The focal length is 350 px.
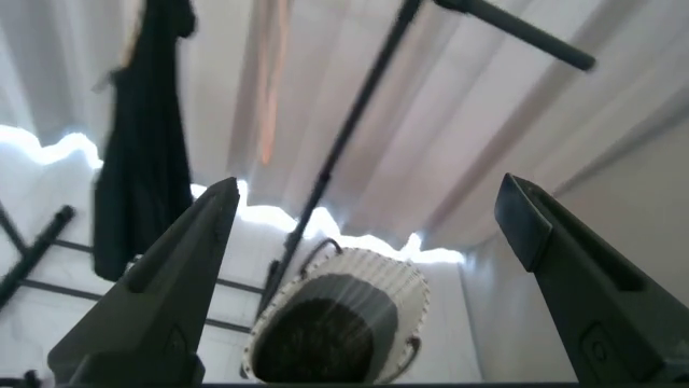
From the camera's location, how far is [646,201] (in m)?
1.082

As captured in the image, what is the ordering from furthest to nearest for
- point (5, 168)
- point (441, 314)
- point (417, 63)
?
point (441, 314) > point (5, 168) > point (417, 63)

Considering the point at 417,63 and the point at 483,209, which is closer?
the point at 417,63

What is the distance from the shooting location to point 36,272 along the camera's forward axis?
1031 mm

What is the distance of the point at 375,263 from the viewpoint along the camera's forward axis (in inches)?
40.81

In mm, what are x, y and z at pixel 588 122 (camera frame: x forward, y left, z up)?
(1012, -714, 210)

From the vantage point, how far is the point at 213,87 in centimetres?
104.6

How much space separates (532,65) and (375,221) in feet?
2.512

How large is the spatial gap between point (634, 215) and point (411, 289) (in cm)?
75.7

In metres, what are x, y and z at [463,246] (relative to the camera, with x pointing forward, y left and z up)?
(1.515, -0.517, -0.226)

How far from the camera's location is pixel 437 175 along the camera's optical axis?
1.183 meters

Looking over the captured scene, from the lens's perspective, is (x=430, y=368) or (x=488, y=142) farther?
(x=430, y=368)

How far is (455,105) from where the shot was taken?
979 mm

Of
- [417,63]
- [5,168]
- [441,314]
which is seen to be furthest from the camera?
[441,314]

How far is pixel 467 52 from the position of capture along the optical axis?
0.869 meters

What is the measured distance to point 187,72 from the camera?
102.1 cm

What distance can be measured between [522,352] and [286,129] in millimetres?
1171

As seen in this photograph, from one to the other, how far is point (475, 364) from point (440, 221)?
611 mm

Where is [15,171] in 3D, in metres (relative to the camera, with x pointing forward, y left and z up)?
(1.154, 1.112, 0.075)

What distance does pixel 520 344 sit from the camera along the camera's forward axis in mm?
1299

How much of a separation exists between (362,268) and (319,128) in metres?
0.457

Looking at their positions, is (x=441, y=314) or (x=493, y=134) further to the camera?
(x=441, y=314)

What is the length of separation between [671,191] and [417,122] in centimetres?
79.2
